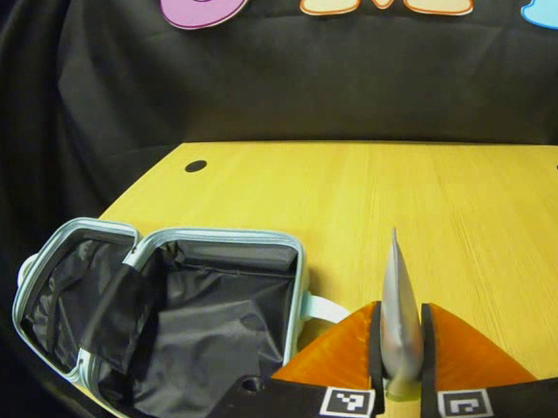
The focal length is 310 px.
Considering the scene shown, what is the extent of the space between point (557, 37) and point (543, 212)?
444 mm

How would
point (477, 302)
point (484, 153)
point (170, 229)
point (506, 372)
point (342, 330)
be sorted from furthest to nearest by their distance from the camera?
point (484, 153) → point (170, 229) → point (477, 302) → point (342, 330) → point (506, 372)

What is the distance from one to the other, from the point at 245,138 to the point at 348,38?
0.37 metres

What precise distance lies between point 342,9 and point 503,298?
616 millimetres

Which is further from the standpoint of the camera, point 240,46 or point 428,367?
point 240,46

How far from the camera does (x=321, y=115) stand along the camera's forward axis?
0.66 m

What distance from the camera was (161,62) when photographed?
0.67 meters

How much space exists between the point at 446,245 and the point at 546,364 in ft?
0.76

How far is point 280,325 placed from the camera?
0.32 meters

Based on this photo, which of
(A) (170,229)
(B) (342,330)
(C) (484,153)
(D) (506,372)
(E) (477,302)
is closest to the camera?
(D) (506,372)

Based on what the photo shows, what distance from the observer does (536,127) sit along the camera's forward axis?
0.50 m

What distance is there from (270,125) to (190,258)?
1.430 ft

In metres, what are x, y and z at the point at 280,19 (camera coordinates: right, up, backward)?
(-0.038, 0.419, -0.519)

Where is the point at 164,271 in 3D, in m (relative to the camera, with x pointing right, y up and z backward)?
(-0.167, -0.097, -0.406)

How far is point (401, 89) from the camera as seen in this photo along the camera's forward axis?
54.9cm

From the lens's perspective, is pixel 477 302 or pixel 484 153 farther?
pixel 484 153

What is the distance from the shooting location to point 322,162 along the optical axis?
2.053ft

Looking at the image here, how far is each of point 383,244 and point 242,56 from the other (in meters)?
0.53

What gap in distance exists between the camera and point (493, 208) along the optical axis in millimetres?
408

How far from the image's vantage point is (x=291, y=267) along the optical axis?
0.36 m

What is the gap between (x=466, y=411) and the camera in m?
0.05

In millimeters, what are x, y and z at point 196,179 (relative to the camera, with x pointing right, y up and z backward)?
(-185, 67, -660)

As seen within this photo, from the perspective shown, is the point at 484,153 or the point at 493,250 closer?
the point at 493,250
